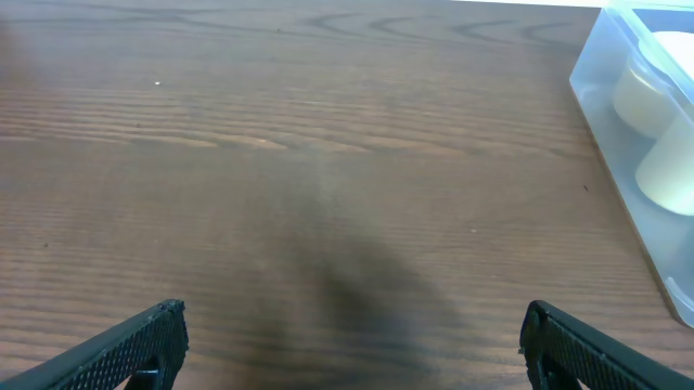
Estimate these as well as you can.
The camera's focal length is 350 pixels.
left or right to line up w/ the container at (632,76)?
That's right.
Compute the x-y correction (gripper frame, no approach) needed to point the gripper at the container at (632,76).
Move the gripper 22.9 cm to the right and 3.5 cm up.
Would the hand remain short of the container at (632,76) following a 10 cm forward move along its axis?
yes
